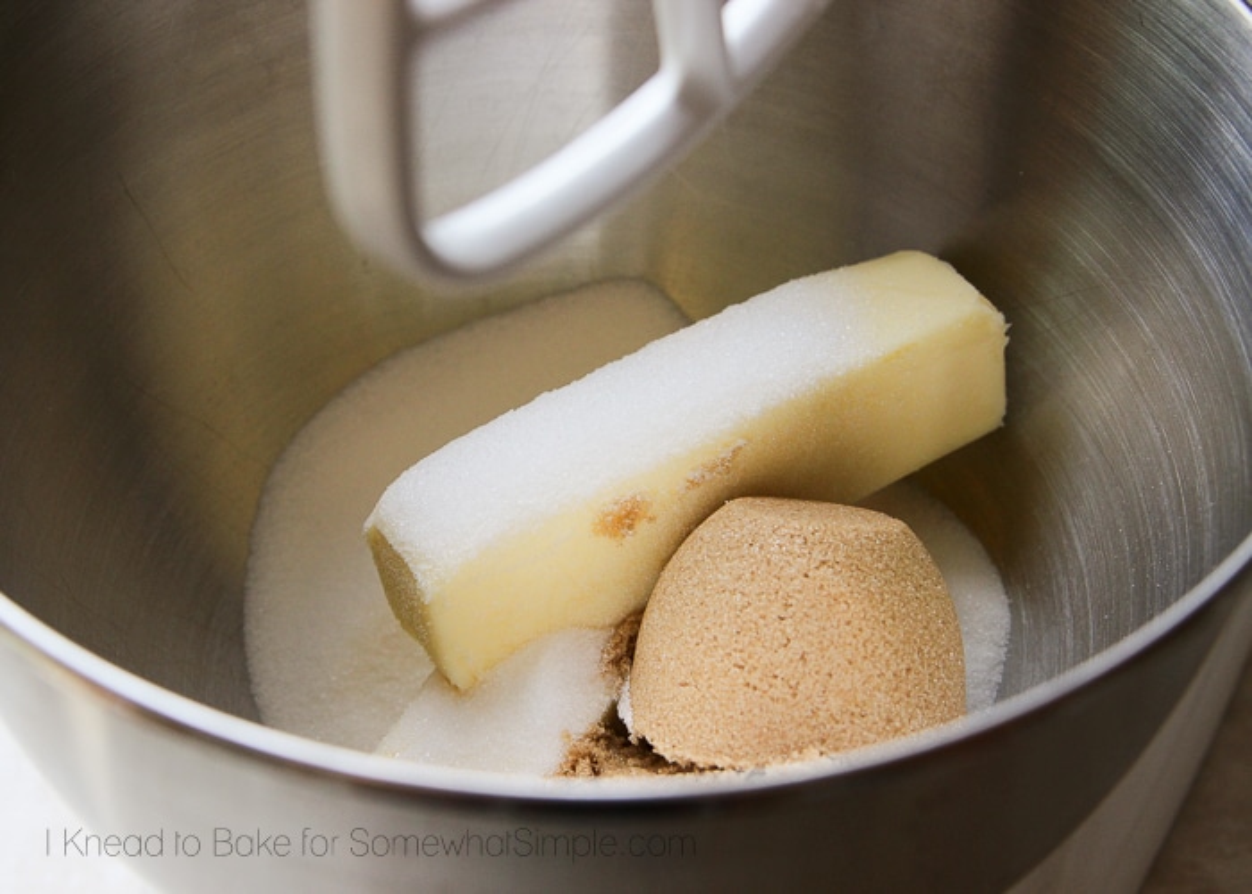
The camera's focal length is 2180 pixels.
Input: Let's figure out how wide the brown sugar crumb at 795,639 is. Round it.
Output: 5 centimeters
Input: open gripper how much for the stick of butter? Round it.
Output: 3 centimeters
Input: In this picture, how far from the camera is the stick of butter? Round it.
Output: 37 centimeters
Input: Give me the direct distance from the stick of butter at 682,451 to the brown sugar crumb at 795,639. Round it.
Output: 4 centimeters
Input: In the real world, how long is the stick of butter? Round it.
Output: 12 centimeters
